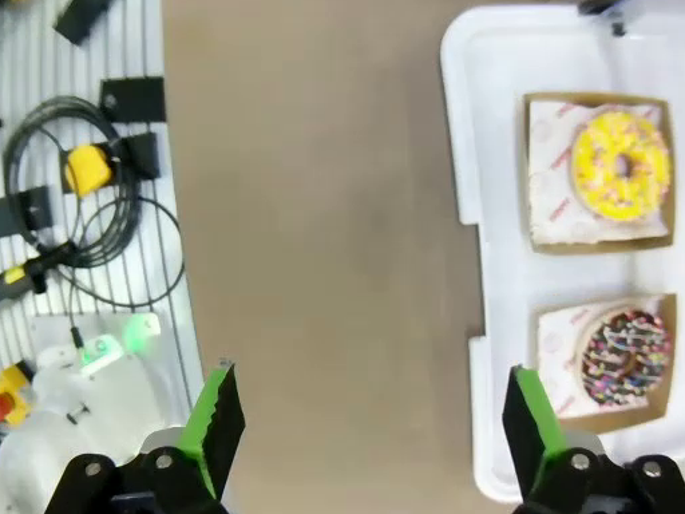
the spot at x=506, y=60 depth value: 37 cm
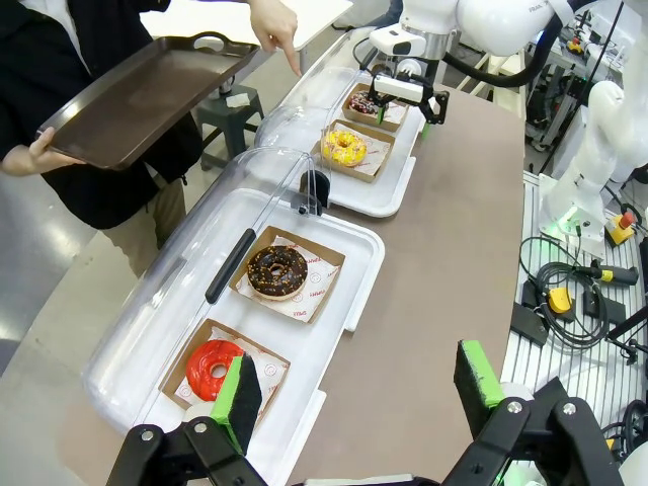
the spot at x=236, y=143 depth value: 172 cm
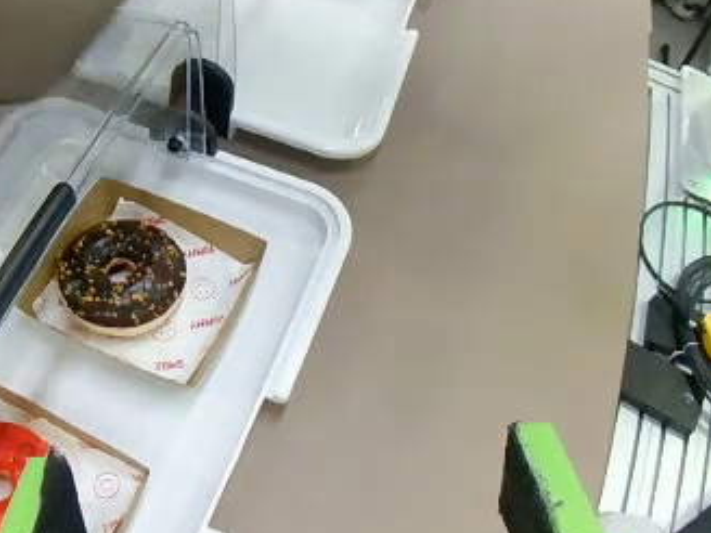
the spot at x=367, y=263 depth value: 63 cm
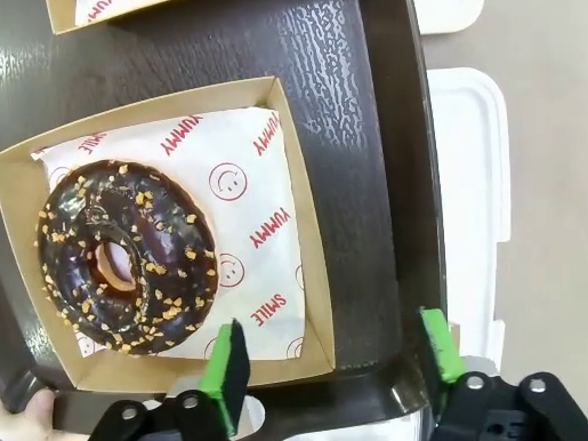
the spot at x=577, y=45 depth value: 36 cm
